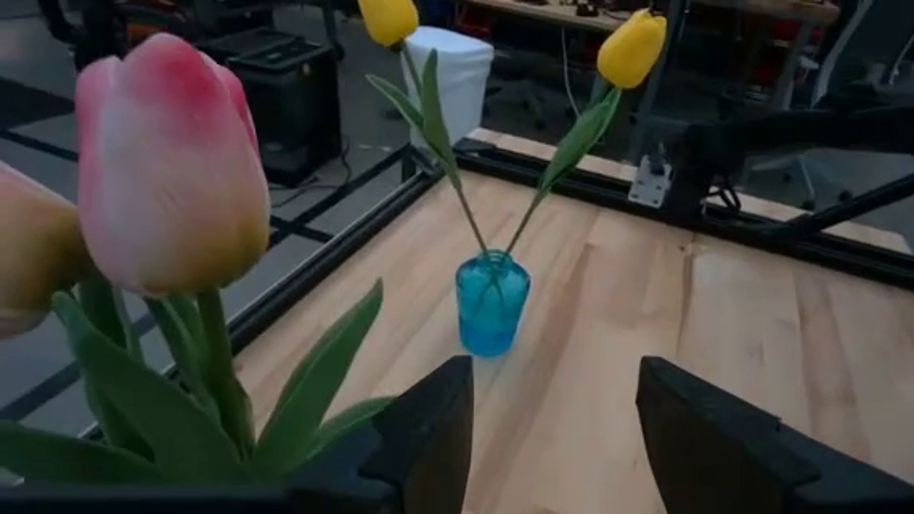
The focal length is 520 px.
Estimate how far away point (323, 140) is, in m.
2.495
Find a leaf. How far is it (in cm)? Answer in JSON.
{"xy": [314, 384], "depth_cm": 14.7}
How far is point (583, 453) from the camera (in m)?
0.437
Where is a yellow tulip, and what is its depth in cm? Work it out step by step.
Position in the image: (632, 47)
Edge pixels: (613, 32), (654, 63)
Apparent size = √((654 − 613)² + (63 − 32)²) = 51 px
Real size ≈ 3.1 cm
Distance from the camera = focal length × real size ÷ apparent size = 520 × 3.1 ÷ 51 = 31.6 cm
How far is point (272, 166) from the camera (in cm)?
233.3
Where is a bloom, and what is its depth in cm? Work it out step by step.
Position in the image: (175, 193)
Edge pixels: (160, 34), (181, 292)
Apparent size = √((181 − 160)² + (292 − 34)²) = 259 px
Real size ≈ 4.5 cm
Distance from the camera = focal length × real size ÷ apparent size = 520 × 4.5 ÷ 259 = 9.0 cm
